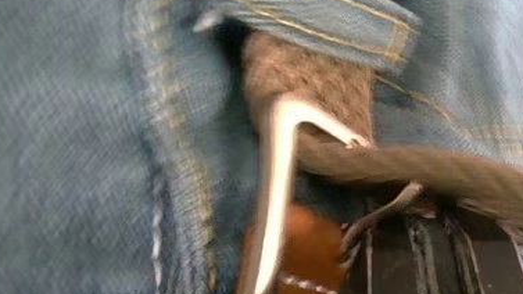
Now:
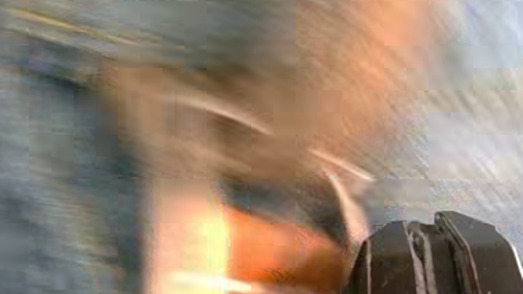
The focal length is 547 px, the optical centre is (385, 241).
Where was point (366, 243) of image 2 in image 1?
on the gripper
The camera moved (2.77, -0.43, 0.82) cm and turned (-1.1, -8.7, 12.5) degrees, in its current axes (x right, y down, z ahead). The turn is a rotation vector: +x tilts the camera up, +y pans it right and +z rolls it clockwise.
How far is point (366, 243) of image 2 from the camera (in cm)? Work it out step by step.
Match in image 1: it moves with the camera, so can't triangulate
Estimated depth ≈ 8.6 cm
